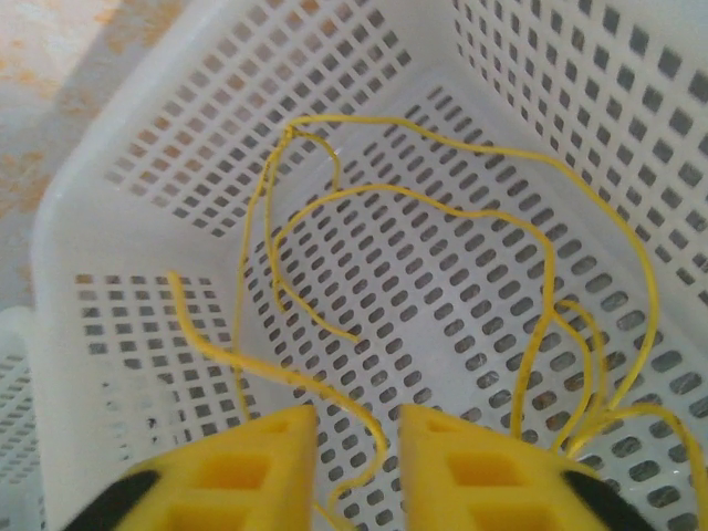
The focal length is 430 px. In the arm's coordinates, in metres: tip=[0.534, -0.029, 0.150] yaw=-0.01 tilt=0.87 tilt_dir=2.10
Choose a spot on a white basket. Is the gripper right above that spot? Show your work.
White basket: at (601, 82)
Where the gripper would land: (498, 398)
Error right in the image ~ 0.057 m
Error up in the image ~ 0.102 m
Image right, in the arm's axes = (cos(yaw), sin(yaw)) = (cos(-0.01), sin(-0.01)) = (1.000, -0.010)
Image up, in the arm's axes = (-sin(yaw), cos(yaw)) = (0.010, 1.000)
Move = error right * image right + error up * image up = 0.057 * (1.000, -0.010) + 0.102 * (0.010, 1.000) = (0.058, 0.101) m
Target = tip + move = (0.534, -0.029) + (0.058, 0.101) = (0.592, 0.072) m
Length of the move = sqrt(0.058**2 + 0.101**2) = 0.116 m
Lined up (within 0.02 m)? 0.116 >= 0.02, so no
